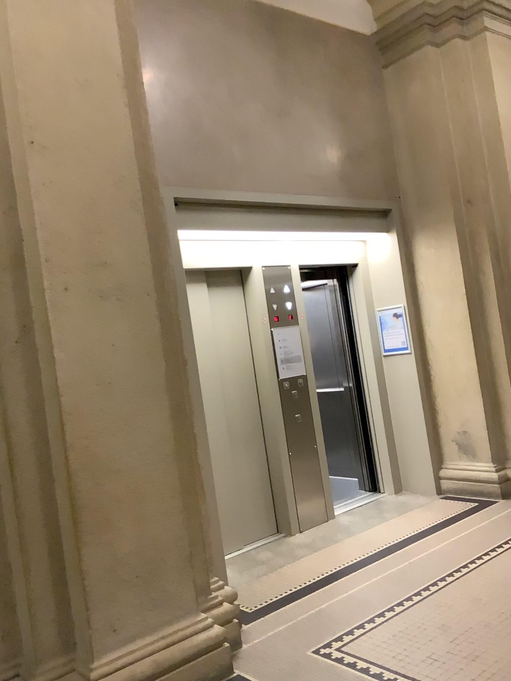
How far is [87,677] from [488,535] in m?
2.86

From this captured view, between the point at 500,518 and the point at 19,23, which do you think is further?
the point at 500,518

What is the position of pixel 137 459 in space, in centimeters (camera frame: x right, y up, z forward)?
(-55, -55, 293)

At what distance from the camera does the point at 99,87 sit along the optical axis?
3.01 m

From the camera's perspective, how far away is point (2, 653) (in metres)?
2.86

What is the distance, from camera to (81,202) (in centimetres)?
289

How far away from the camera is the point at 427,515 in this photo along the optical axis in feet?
16.4

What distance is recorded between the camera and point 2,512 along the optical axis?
2841 mm

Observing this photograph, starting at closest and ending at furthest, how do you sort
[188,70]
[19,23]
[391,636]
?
1. [19,23]
2. [391,636]
3. [188,70]

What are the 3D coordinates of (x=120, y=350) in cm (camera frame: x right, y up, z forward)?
(-63, -5, 294)

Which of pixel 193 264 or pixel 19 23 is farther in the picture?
pixel 193 264

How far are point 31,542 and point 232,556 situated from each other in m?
2.12

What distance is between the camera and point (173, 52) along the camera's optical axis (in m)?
4.34

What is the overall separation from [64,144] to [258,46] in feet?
8.69

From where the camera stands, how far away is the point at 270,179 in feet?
15.8

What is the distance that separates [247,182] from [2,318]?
2382mm

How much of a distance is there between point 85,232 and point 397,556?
2.92m

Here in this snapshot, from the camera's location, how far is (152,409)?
9.91 feet

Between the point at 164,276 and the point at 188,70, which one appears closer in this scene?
the point at 164,276

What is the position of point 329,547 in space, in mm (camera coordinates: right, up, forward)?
(539, -1509, 4583)

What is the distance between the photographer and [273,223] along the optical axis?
4.88 metres

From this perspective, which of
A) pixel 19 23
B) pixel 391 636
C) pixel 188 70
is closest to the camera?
pixel 19 23

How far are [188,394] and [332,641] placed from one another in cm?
145
